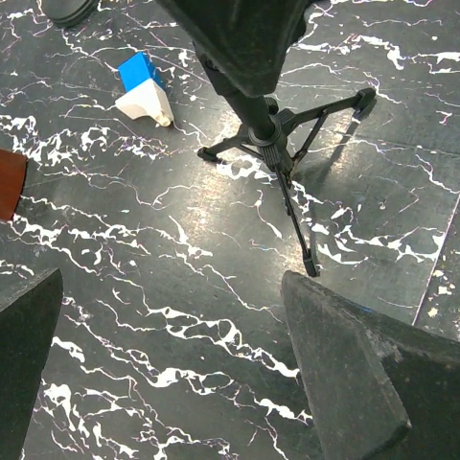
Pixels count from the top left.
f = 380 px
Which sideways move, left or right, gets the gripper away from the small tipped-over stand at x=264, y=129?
Left.
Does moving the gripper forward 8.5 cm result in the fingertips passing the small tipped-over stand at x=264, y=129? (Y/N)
N.
